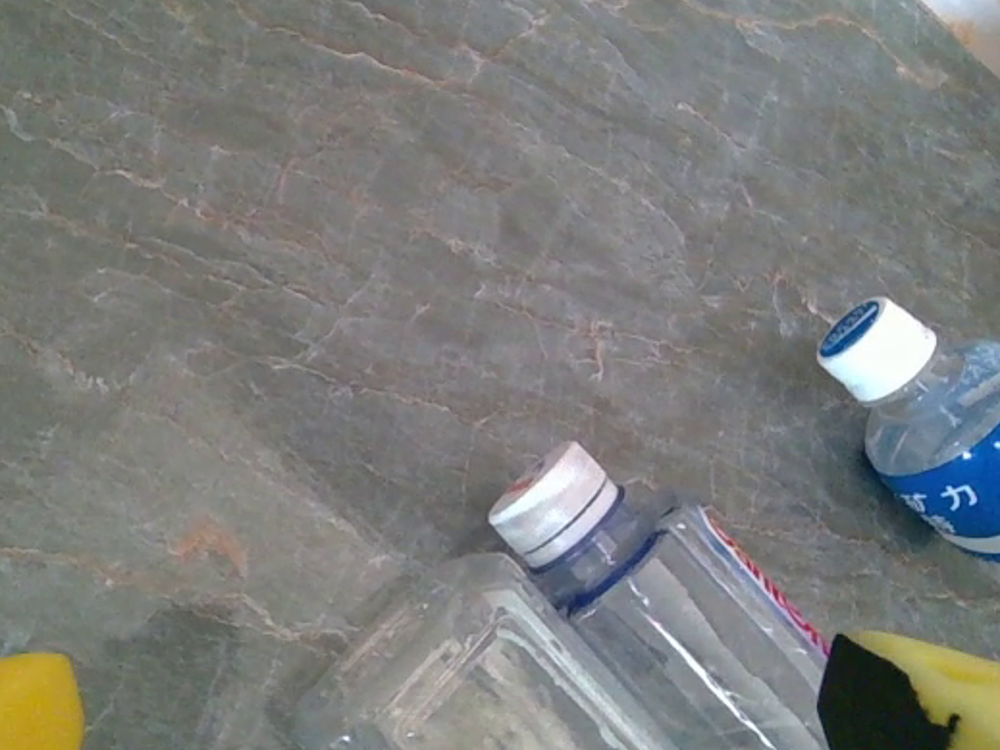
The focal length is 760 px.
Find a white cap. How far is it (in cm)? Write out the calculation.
Position in the image: (565, 496)
Edges: (511, 544), (598, 465)
Size in the image = sqrt((598 - 511)**2 + (544 - 465)**2) = 118 px
True size ~ 3.0 cm
Depth = focal length * true size / size in the image = 760 * 3.0 / 118 = 19.3 cm
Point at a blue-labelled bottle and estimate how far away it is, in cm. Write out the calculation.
Position in the image: (968, 415)
Edges: (919, 513), (977, 339)
Size in the image = sqrt((977 - 919)**2 + (513 - 339)**2) = 183 px
True size ~ 6.1 cm
Depth = focal length * true size / size in the image = 760 * 6.1 / 183 = 25.3 cm
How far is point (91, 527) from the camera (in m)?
0.191
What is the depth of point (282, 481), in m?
0.210
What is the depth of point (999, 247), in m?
0.347
